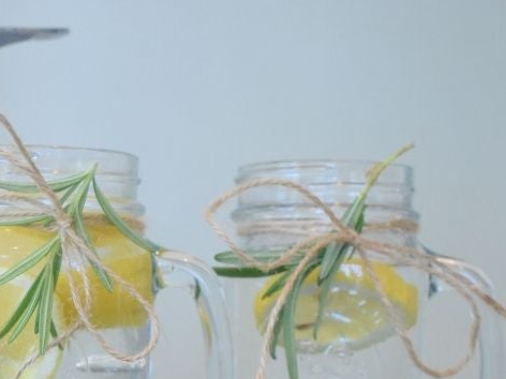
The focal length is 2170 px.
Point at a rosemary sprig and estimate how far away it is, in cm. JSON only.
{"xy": [316, 264], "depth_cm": 81.4}
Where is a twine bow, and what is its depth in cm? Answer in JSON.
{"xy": [26, 210], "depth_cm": 75.7}
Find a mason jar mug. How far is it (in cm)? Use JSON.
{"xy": [67, 370], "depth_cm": 77.1}
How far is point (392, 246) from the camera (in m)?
0.81
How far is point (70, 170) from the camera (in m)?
0.76
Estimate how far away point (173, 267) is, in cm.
79.6
